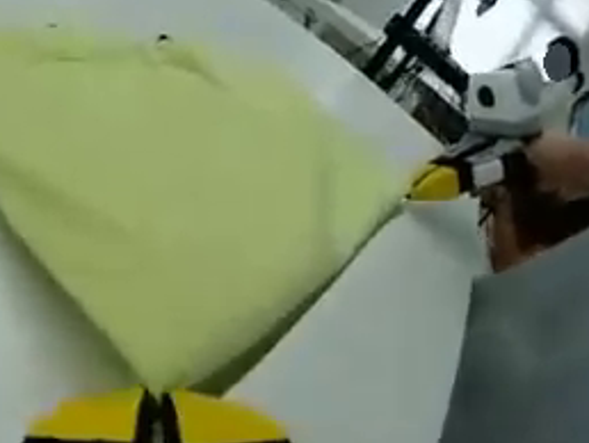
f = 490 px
The distance between the camera and point (295,124) comes out to 392 mm.
The range from the camera to point (343,81) is 724 mm.
Looking at point (485,62) and point (366,44), the camera sits closer to point (366,44).
In this image, the depth of point (28,291) is roughly 131 mm.
Subtracting the depth of point (156,320) from that of point (183,199) gives 58 mm.
Straight-line distance, point (156,320) to point (28,291): 42 mm.
